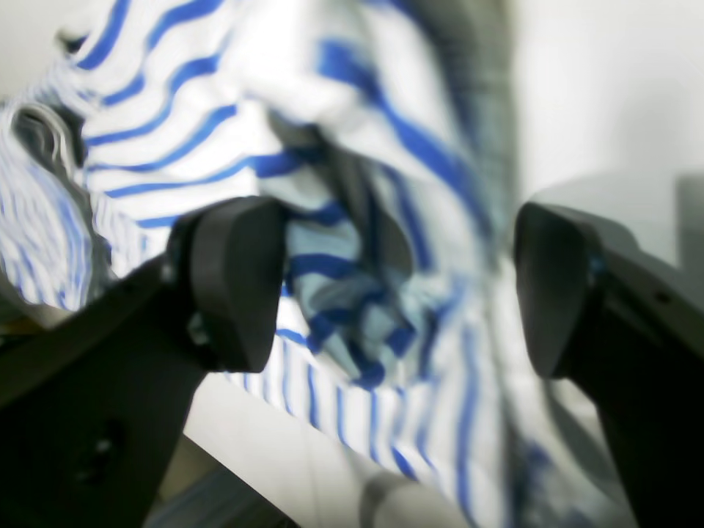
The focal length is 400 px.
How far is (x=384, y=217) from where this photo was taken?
0.128 m

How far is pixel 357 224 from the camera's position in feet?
0.428

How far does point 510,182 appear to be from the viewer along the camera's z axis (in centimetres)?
11.4

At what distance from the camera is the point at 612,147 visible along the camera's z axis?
0.096 m

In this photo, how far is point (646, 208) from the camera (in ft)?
0.310

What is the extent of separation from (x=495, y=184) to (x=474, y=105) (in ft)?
0.075

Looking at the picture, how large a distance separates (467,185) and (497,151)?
0.013 meters

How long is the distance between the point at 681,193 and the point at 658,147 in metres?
0.012

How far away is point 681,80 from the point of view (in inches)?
3.25

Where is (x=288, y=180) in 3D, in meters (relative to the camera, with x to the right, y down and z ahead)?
(-0.019, -0.025, 0.126)

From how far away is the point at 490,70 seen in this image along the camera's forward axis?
107 mm

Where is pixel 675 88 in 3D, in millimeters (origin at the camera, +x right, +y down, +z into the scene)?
(74, -40, 84)

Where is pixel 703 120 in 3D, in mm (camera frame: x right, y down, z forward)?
(79, -32, 82)

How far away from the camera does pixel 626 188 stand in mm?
96

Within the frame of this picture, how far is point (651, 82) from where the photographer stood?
0.285 feet
